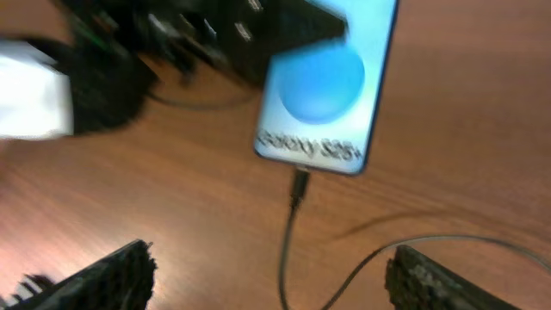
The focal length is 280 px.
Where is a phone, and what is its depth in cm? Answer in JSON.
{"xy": [324, 83], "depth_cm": 17.7}
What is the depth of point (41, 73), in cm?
19.8
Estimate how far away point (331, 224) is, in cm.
37.6
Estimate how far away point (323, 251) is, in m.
0.364
